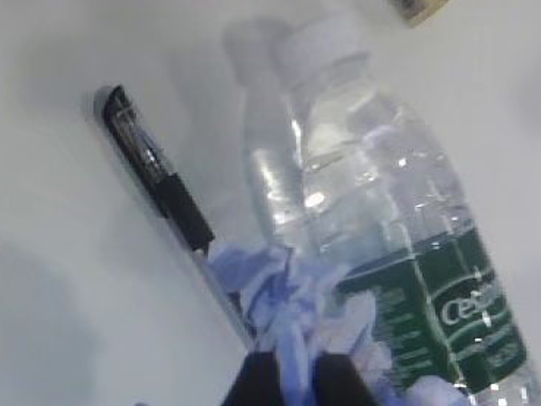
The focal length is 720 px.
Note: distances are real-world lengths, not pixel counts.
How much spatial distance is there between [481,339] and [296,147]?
0.109 metres

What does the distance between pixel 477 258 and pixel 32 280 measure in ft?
0.528

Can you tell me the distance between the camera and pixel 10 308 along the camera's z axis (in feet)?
0.837

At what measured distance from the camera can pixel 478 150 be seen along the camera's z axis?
34.1cm

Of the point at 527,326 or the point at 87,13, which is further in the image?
the point at 527,326

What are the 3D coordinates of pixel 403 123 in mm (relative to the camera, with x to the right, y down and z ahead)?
(50, -30, 270)

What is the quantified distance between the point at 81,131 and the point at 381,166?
4.44 inches

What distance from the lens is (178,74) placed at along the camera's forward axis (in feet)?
0.950

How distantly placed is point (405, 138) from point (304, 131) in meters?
0.040

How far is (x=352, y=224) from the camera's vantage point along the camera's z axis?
0.881 ft

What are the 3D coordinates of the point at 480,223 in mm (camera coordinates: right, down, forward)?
(98, 10, 336)

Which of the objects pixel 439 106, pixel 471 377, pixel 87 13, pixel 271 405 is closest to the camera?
pixel 271 405

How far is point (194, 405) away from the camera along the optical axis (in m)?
0.274

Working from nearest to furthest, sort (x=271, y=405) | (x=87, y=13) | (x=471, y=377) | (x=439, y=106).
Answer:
(x=271, y=405), (x=471, y=377), (x=87, y=13), (x=439, y=106)

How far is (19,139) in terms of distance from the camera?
0.866 feet

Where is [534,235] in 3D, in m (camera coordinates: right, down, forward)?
(0.128, 0.016, 0.347)

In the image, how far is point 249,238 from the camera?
0.291 meters

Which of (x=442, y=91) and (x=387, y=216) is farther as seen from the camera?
(x=442, y=91)

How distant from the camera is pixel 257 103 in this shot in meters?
0.301

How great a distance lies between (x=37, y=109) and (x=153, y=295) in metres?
0.081

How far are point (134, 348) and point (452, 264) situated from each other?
121 millimetres

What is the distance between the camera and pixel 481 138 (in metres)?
0.343

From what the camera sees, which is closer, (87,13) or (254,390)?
(254,390)
